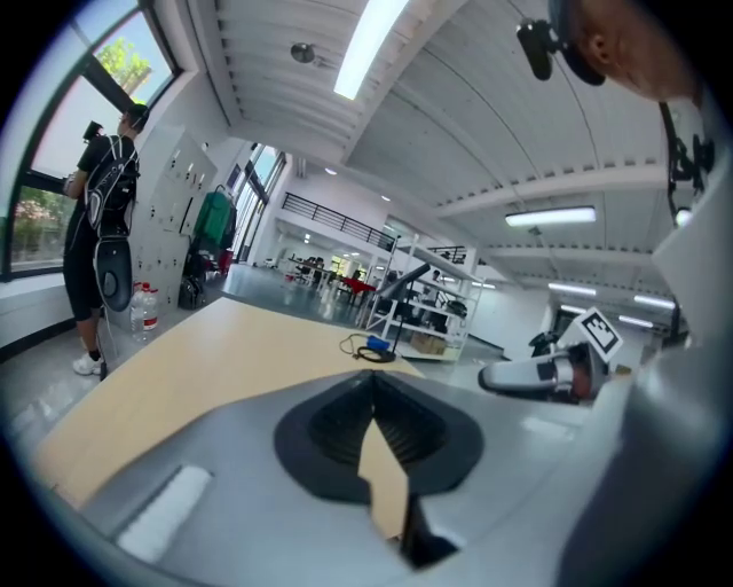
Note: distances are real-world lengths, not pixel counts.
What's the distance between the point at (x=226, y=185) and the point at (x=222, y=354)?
3.44 m.
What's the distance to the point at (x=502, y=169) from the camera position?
1.50 m.
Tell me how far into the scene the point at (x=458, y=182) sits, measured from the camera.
2.11 m.
